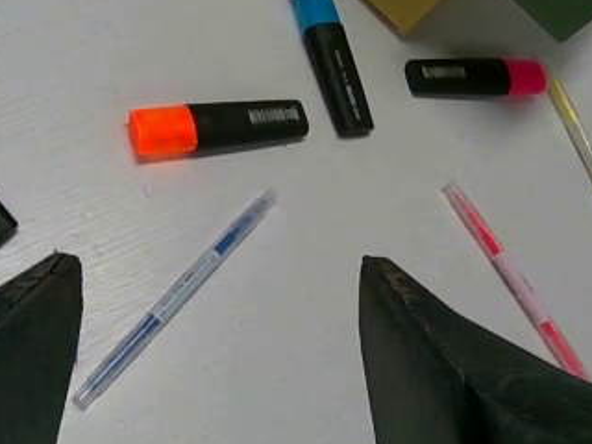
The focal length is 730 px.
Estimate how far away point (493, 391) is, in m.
0.078
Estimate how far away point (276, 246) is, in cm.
40.2
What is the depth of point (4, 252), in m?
0.351
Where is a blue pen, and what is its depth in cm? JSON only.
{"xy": [143, 332], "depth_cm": 35.4}
